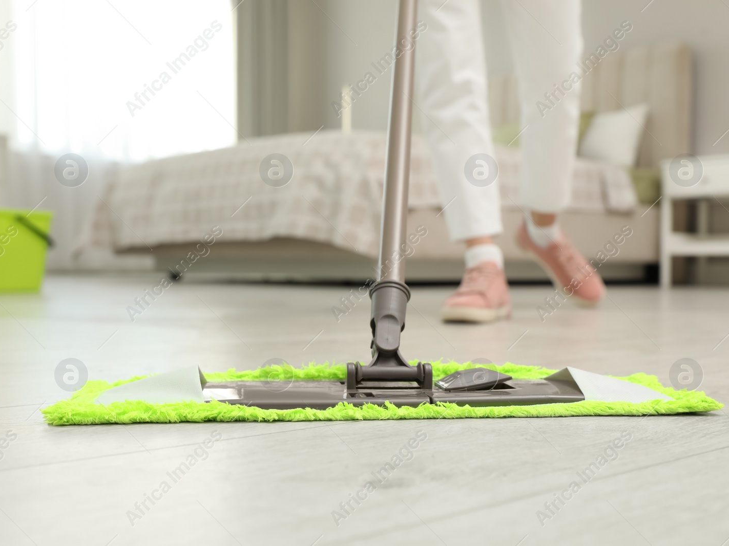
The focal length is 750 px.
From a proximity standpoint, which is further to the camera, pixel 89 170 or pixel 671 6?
pixel 89 170

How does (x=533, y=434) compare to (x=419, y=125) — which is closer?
(x=533, y=434)

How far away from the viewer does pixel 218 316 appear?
54.3 inches

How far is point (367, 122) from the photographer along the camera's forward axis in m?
5.20

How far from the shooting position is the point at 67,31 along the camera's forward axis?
4.24 meters

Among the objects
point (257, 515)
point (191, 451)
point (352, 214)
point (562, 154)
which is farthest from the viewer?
point (352, 214)

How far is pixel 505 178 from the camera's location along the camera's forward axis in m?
2.85

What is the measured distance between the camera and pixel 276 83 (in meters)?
5.45

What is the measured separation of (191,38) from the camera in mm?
4768

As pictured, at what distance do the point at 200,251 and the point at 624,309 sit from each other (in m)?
2.00

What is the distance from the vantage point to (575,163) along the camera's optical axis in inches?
123

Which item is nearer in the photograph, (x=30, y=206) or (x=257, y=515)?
(x=257, y=515)

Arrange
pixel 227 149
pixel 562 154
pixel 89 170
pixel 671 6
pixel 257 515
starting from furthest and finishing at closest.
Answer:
pixel 89 170 > pixel 671 6 > pixel 227 149 > pixel 562 154 > pixel 257 515

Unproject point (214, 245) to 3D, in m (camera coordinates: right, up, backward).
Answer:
(-0.61, 0.11, -3.09)

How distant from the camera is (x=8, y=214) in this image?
232 centimetres

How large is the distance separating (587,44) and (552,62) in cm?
294

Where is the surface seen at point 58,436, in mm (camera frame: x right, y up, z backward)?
(-176, -94, -435)

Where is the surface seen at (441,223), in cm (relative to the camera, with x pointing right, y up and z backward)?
(27, 17, -263)

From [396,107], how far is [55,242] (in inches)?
166

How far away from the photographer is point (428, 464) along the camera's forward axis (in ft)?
1.21

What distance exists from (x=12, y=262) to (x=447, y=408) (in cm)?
219

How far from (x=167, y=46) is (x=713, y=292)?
11.2 ft

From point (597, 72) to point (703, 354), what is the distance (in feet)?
11.2
